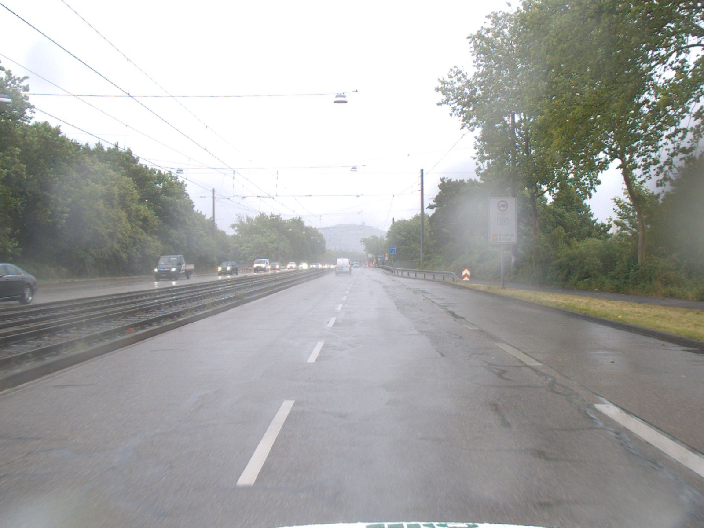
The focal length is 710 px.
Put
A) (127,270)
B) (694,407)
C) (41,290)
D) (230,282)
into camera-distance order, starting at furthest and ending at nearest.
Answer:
(127,270) → (230,282) → (41,290) → (694,407)

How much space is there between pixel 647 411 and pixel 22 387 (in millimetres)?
7319

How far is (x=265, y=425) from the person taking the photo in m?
6.76

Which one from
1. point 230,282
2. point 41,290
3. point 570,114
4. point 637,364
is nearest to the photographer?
point 637,364

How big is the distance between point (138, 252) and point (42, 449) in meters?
72.4

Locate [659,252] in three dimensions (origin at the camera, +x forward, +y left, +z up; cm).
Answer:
(3363, -1483, 52)

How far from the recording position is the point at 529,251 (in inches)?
1993

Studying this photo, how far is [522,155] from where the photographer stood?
42.2m

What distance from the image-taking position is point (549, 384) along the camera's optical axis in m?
9.12

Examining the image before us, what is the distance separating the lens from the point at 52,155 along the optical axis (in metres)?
52.5

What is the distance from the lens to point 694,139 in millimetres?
25074

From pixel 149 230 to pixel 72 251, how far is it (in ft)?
65.6

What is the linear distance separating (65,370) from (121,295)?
22497mm

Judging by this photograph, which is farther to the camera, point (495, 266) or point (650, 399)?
point (495, 266)

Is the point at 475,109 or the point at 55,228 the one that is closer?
the point at 475,109

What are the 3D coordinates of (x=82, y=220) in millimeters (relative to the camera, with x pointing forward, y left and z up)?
(60649, 22590, 3455)

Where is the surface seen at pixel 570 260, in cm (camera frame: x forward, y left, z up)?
(4053, -1266, 18)

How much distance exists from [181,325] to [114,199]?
5838 cm

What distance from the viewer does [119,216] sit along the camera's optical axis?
225 feet

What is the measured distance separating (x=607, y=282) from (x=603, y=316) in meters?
17.5

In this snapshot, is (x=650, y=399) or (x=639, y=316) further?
(x=639, y=316)

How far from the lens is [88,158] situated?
71.1 m

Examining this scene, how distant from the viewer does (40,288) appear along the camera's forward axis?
2770cm
